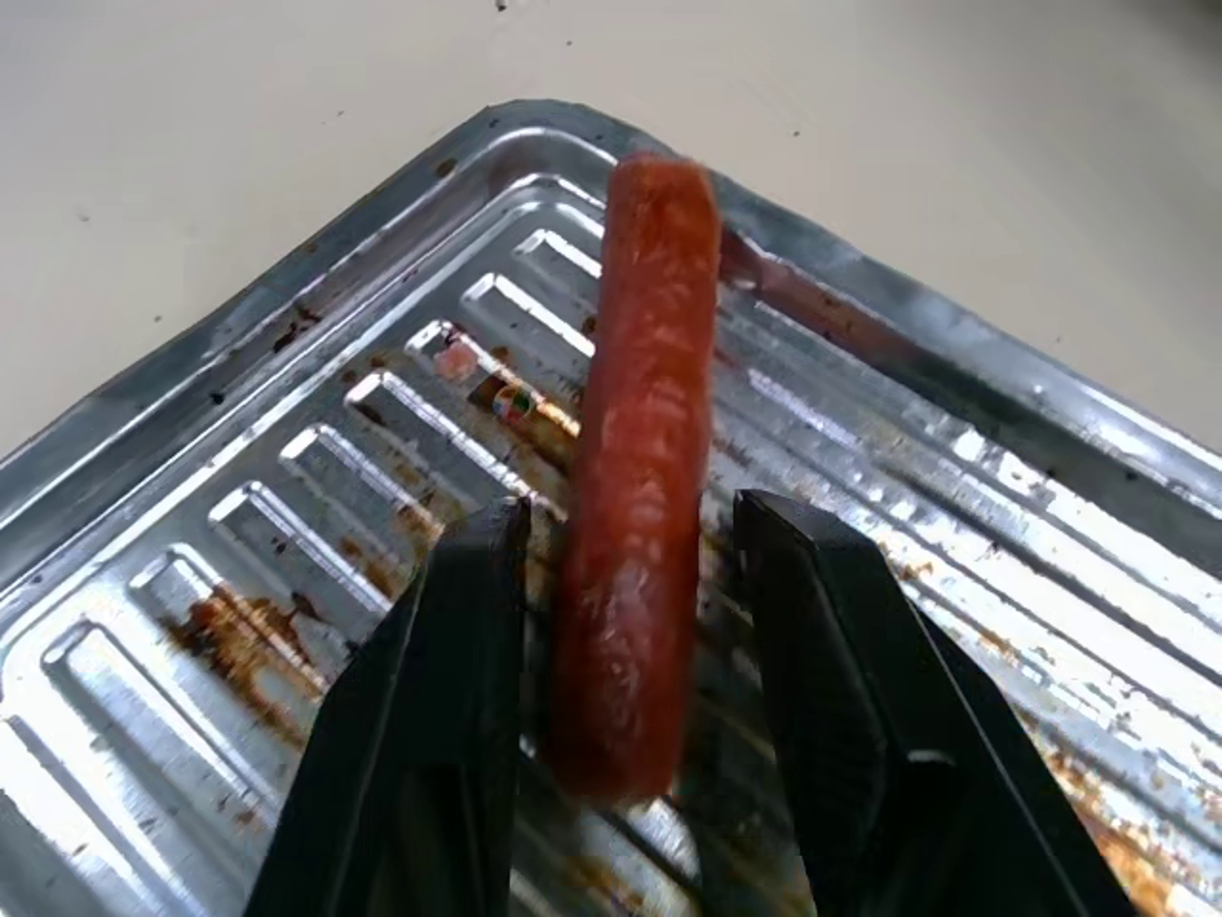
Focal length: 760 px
<question>width check, the sausage at x=640, y=554 vs 32 millimetres: is it wider
(yes/no)</question>
<answer>no</answer>
<question>How far into the scene is the sausage at x=640, y=554, counting from the camera? No need to be exact.</question>
<answer>87 millimetres</answer>
